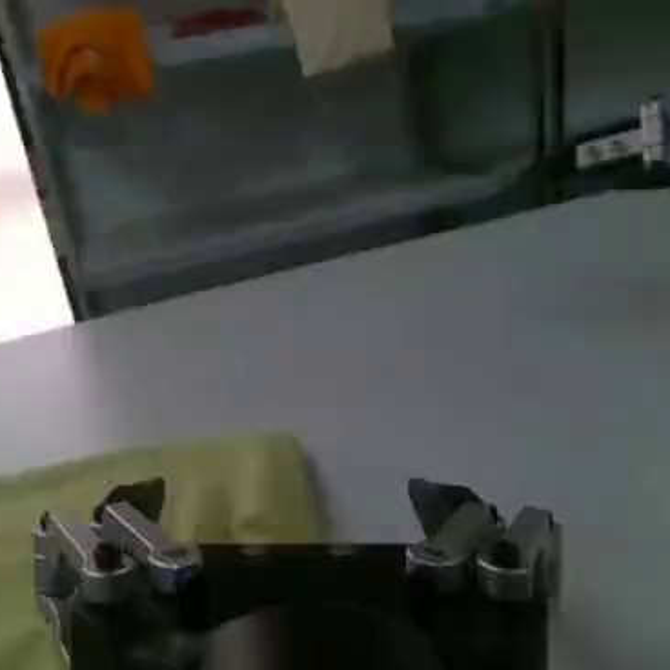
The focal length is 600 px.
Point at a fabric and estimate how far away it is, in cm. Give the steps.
Location: (93, 44)
Endpoints: (43, 73), (148, 48)
Size in the image = sqrt((148 - 43)^2 + (73 - 48)^2) = 108 px
Real size ≈ 18.3 cm
Depth = focal length * real size / size in the image = 600 * 18.3 / 108 = 101.7 cm
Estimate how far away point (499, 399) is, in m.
0.335
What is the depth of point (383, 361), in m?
0.406
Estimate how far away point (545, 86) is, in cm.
113.9
